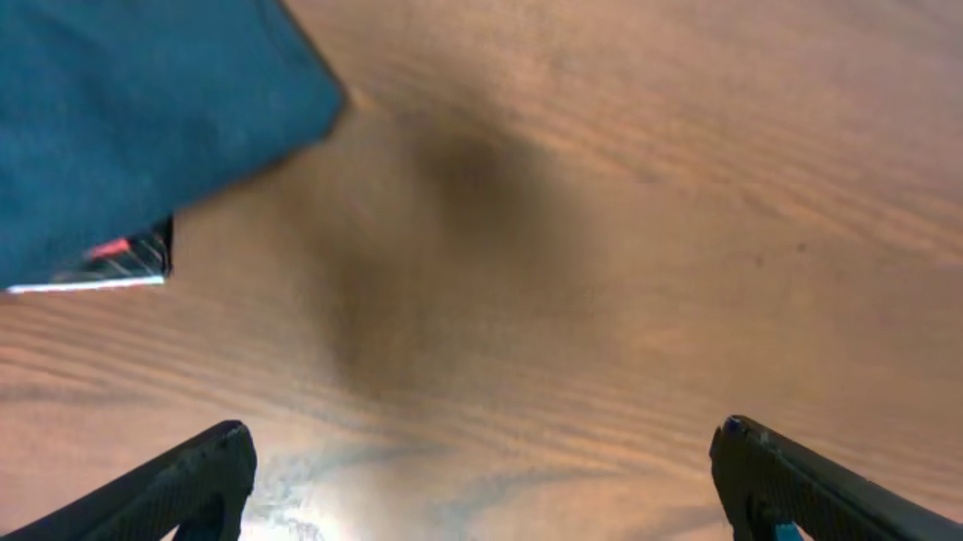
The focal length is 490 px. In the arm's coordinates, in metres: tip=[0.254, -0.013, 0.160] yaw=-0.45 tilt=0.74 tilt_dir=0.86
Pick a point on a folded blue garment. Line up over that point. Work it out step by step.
Folded blue garment: pixel (137, 120)
Where the gripper would land: (407, 415)
Gap right in the picture ≈ -0.120 m
Gap up in the picture ≈ 0.117 m
Picture right, in the arm's axes = (cos(yaw), sin(yaw)) = (cos(-0.45), sin(-0.45)) = (0.900, -0.435)
Picture up, in the arm's axes = (-sin(yaw), cos(yaw)) = (0.435, 0.900)
Move = gap right · picture right + gap up · picture up = -0.120 · (0.900, -0.435) + 0.117 · (0.435, 0.900) = (-0.057, 0.158) m
Target = tip + move = (0.254, -0.013) + (-0.057, 0.158) = (0.197, 0.145) m
Distance to move = √((-0.057)² + 0.158²) = 0.168 m
Already lined up (within 0.02 m)? 0.168 ≥ 0.02, so no
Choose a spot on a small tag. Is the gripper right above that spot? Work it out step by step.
Small tag: pixel (110, 262)
Where the gripper would land: (407, 415)
Gap right in the picture ≈ -0.147 m
Gap up in the picture ≈ 0.071 m
Picture right, in the arm's axes = (cos(yaw), sin(yaw)) = (cos(-0.45), sin(-0.45)) = (0.900, -0.435)
Picture up, in the arm's axes = (-sin(yaw), cos(yaw)) = (0.435, 0.900)
Move = gap right · picture right + gap up · picture up = -0.147 · (0.900, -0.435) + 0.071 · (0.435, 0.900) = (-0.101, 0.128) m
Target = tip + move = (0.254, -0.013) + (-0.101, 0.128) = (0.153, 0.115) m
Distance to move = √((-0.101)² + 0.128²) = 0.163 m
Lined up (within 0.02 m)? 0.163 ≥ 0.02, so no
